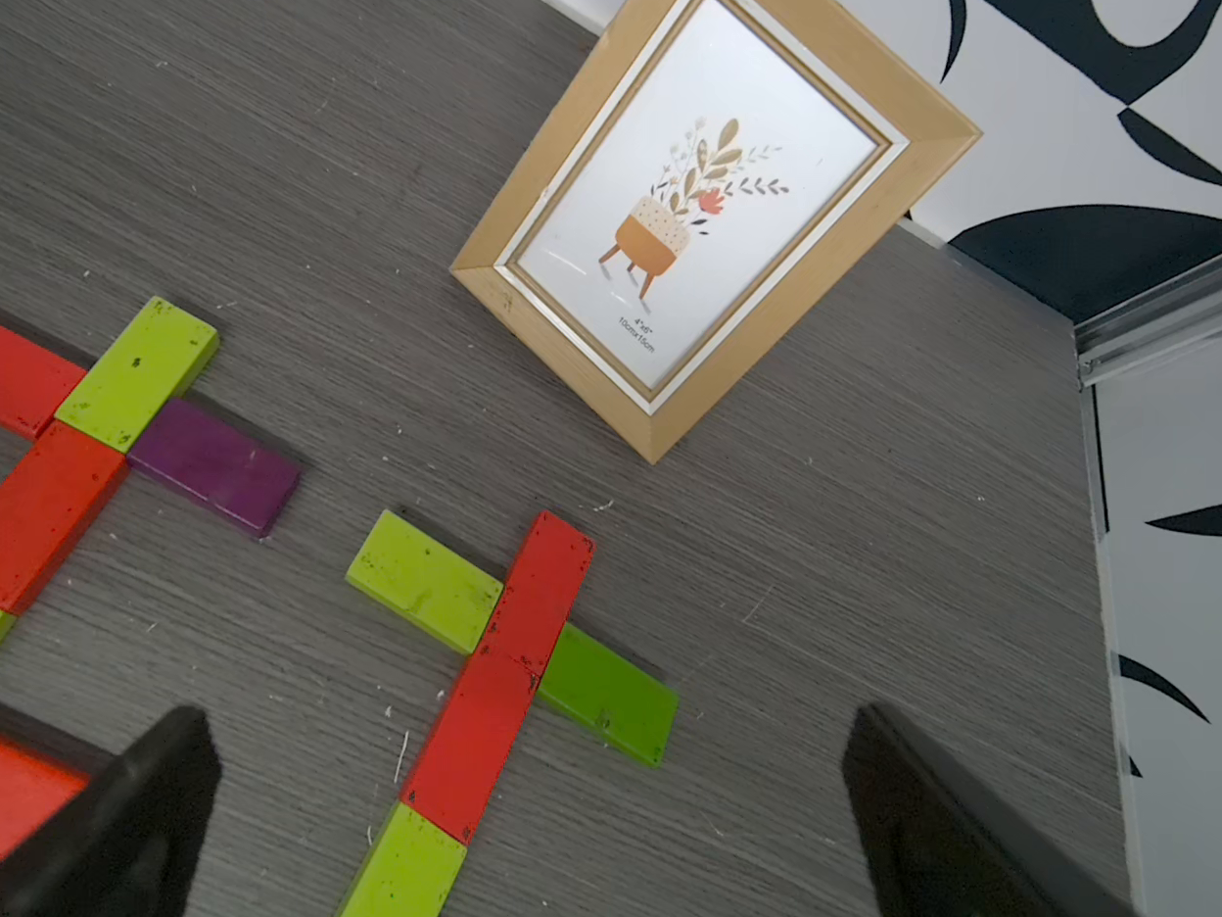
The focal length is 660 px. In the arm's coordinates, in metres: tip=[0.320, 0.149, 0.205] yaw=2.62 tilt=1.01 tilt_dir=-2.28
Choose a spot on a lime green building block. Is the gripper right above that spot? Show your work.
Lime green building block: at (404, 880)
Where the gripper would land: (402, 753)
Offset right in the image ≈ 0.003 m
Offset up in the image ≈ -0.036 m
Image right, in the arm's axes = (cos(yaw), sin(yaw)) = (cos(2.62), sin(2.62)) = (-0.867, 0.498)
Image up, in the arm's axes = (-sin(yaw), cos(yaw)) = (-0.498, -0.867)
Move = offset right * image right + offset up * image up = 0.003 * (-0.867, 0.498) + (-0.036) * (-0.498, -0.867) = (0.015, 0.033) m
New position = tip + move = (0.320, 0.149) + (0.015, 0.033) = (0.335, 0.182) m
Length of the move = sqrt(0.015^2 + 0.033^2) = 0.036 m
Lined up (within 0.02 m)? 0.036 >= 0.02, so no
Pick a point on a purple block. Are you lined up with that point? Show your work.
Purple block: at (189, 451)
Where the gripper would land: (402, 753)
Offset right in the image ≈ -0.098 m
Offset up in the image ≈ 0.096 m
Image right, in the arm's axes = (cos(yaw), sin(yaw)) = (cos(2.62), sin(2.62)) = (-0.867, 0.498)
Image up, in the arm's axes = (-sin(yaw), cos(yaw)) = (-0.498, -0.867)
Move = offset right * image right + offset up * image up = -0.098 * (-0.867, 0.498) + 0.096 * (-0.498, -0.867) = (0.037, -0.132) m
New position = tip + move = (0.320, 0.149) + (0.037, -0.132) = (0.357, 0.017) m
Length of the move = sqrt(0.037^2 + (-0.132)^2) = 0.137 m
Lined up (within 0.02 m)? 0.137 >= 0.02, so no
